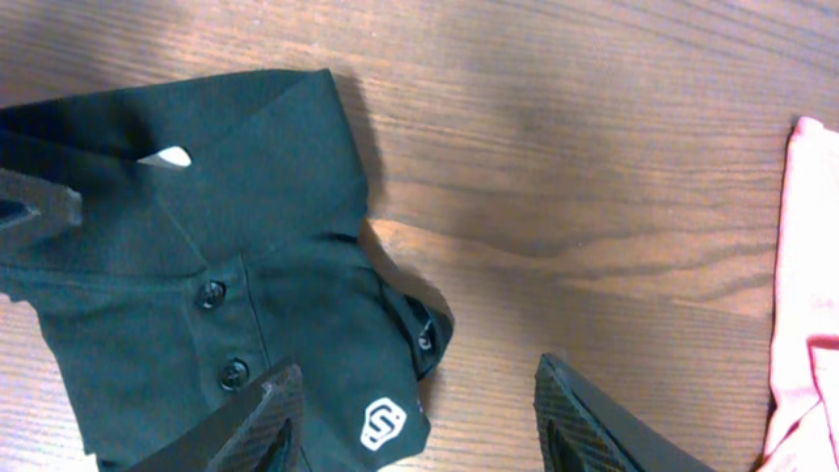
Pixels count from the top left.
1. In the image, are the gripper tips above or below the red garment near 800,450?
above
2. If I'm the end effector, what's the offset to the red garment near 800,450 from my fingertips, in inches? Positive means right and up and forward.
(+9.0, -5.9, +4.1)
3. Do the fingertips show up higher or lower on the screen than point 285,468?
higher
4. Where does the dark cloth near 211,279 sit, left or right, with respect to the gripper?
left
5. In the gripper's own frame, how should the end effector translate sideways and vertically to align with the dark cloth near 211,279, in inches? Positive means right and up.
(-4.2, -1.6)
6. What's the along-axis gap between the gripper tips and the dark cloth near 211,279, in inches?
4.6
